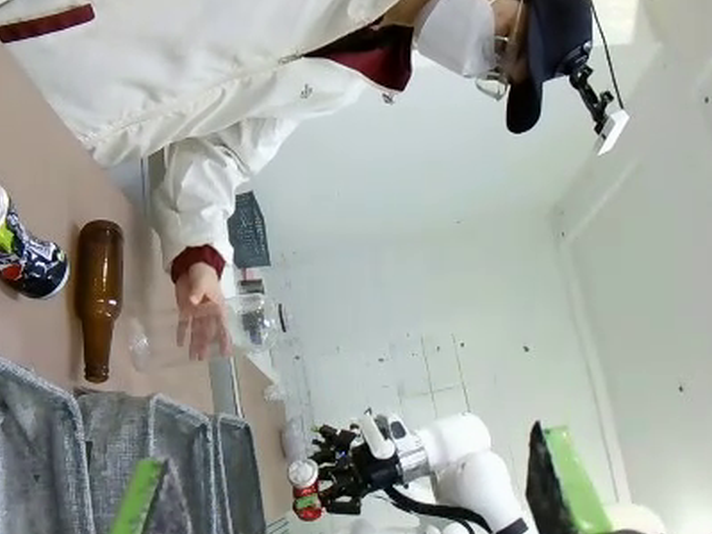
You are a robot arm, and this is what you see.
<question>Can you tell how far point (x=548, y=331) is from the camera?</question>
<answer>370.6 centimetres.</answer>
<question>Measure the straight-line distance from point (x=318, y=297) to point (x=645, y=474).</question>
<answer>214.3 centimetres.</answer>
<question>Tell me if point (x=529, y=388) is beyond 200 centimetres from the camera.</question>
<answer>Yes.</answer>
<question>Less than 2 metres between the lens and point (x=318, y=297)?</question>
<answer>No.</answer>
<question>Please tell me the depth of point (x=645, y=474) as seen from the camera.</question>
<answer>311.6 centimetres.</answer>
